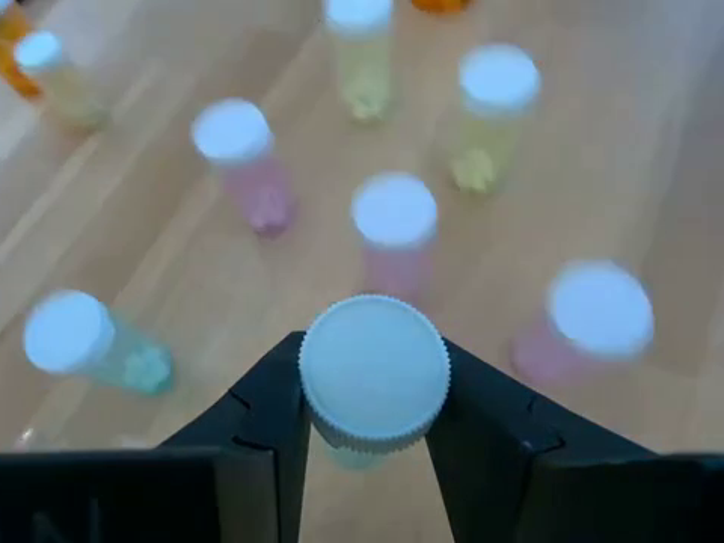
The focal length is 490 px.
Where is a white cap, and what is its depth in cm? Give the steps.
Pixel: (373, 374)
Opposite edges: (356, 295), (395, 449)
Size in pixels = √((395 - 356)² + (449 - 295)²) = 159 px
Actual size ≈ 2.8 cm
Distance from the camera = focal length · actual size / size in pixels = 490 · 2.8 / 159 = 8.6 cm
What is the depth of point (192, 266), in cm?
23.1
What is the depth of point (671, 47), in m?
0.238
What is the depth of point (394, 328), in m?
0.090
